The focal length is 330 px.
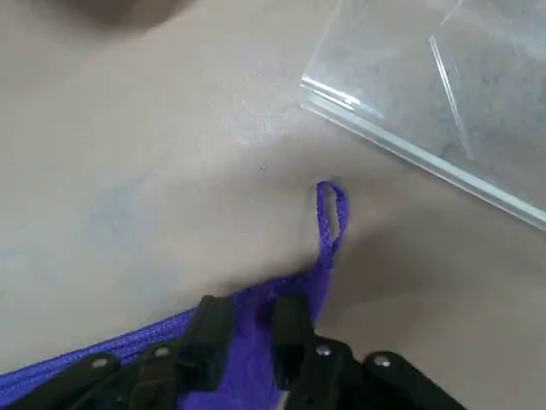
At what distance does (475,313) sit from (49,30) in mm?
277

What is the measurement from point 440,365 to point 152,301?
16.9cm

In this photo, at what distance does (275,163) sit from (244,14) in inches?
2.99

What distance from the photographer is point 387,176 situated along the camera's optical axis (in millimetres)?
169

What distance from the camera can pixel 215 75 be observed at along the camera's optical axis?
0.563 ft

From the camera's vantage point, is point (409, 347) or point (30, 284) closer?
point (409, 347)

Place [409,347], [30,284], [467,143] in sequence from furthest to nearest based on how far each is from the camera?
1. [30,284]
2. [409,347]
3. [467,143]

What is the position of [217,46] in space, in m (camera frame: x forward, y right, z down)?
(0.169, -0.030, -0.083)

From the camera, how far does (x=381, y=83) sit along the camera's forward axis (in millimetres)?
162

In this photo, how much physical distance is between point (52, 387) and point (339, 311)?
0.450 feet

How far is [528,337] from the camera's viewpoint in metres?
0.17

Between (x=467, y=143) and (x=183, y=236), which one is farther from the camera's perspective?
(x=183, y=236)

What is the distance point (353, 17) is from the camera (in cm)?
15.9

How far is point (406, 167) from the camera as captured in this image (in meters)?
0.17

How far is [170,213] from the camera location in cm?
18.7

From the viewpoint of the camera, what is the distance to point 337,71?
0.16 m

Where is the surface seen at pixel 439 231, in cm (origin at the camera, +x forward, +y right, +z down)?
(17.0, 8.5, 1.2)
